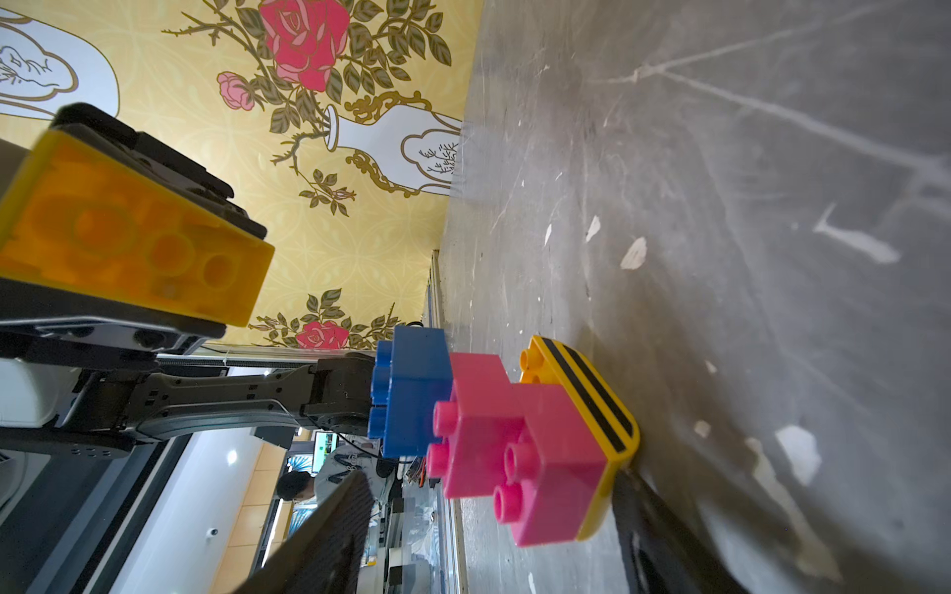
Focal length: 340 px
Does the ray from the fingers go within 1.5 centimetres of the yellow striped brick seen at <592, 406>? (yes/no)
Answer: No.
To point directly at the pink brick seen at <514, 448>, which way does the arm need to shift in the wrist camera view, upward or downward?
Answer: Up.
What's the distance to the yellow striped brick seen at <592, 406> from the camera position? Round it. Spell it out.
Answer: Nine centimetres.
